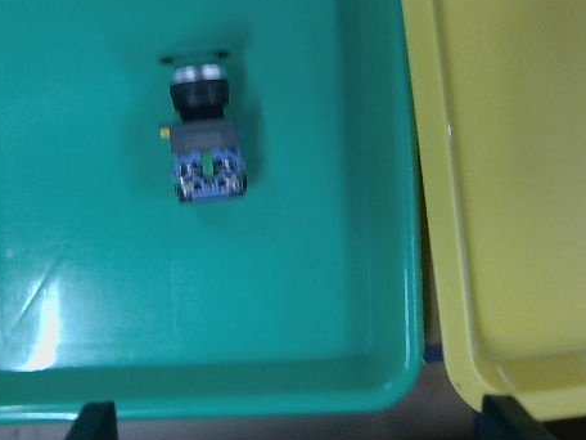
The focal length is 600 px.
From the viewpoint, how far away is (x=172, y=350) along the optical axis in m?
0.33

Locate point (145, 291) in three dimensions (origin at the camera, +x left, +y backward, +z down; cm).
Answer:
(8.2, -33.2, 4.0)

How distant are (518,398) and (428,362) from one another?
0.06 meters

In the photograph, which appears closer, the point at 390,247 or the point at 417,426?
the point at 390,247

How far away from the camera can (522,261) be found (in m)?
0.35

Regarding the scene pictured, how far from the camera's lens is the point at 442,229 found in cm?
31.3

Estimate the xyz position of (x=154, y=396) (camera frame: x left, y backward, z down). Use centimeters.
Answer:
(6.9, -29.9, 8.9)

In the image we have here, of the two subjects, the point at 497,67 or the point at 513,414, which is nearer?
the point at 513,414

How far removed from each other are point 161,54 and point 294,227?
0.400 ft

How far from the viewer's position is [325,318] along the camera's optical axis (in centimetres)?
33.9

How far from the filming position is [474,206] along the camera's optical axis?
0.34 meters

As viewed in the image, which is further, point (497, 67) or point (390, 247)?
point (497, 67)

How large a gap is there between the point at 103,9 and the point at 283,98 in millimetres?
111

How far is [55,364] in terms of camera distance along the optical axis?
12.91 inches

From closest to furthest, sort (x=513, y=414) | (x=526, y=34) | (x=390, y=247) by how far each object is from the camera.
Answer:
(x=513, y=414), (x=390, y=247), (x=526, y=34)

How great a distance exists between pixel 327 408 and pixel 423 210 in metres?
0.11

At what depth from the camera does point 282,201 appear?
1.102 ft

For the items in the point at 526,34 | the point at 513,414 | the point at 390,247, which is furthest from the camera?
the point at 526,34

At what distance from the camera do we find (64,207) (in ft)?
1.07

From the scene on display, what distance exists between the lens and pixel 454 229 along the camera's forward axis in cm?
31.5

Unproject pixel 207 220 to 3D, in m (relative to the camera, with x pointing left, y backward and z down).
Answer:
(0.048, -0.334, 0.000)

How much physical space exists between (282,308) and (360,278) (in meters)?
0.05

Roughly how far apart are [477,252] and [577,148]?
0.08 meters
